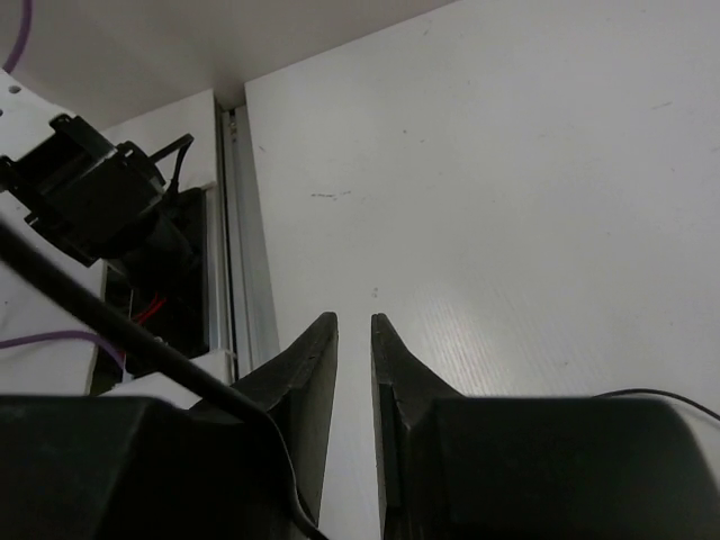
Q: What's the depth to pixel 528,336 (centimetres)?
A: It's 29.5 cm away.
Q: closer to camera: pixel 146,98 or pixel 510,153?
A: Pixel 510,153 is the nearer one.
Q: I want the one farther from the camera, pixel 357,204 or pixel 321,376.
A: Probably pixel 357,204.
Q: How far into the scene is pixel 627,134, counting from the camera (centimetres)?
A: 37.3 cm or so.
